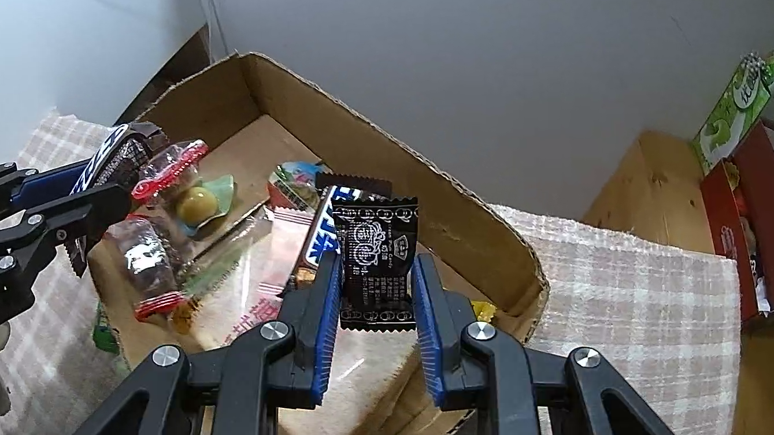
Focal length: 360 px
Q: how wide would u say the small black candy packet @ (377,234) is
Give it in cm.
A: 2.3 cm
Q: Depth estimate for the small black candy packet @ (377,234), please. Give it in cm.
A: 11.4 cm
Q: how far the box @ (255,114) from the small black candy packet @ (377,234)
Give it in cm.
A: 20.9 cm
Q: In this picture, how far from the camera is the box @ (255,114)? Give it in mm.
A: 285 mm
